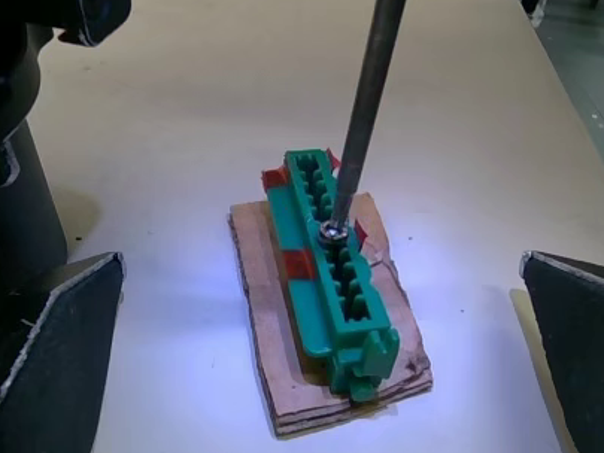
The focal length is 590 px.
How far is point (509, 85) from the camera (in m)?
0.16
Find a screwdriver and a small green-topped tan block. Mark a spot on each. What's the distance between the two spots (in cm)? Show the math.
Screwdriver: pixel (387, 21), depth ≈ 6.9 cm
Small green-topped tan block: pixel (343, 322), depth ≈ 8.4 cm
Gap across the image ≈ 3.8 cm
Depth gap = 8.4 - 6.9 = 1.5 cm
Distance = √(gap across the image² + depth gap²) = √(3.8² + 1.5²) = 4.1 cm
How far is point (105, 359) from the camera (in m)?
0.09
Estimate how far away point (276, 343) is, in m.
0.10
